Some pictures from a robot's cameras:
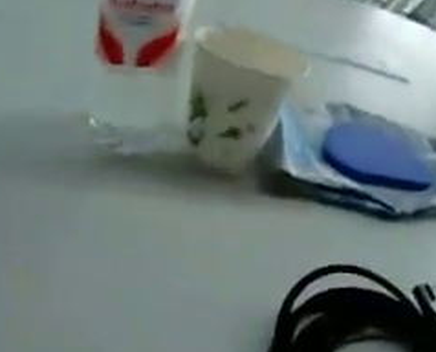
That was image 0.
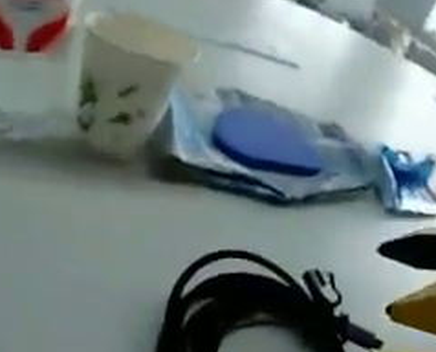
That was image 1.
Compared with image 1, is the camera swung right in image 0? no
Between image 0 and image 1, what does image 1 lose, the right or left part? left
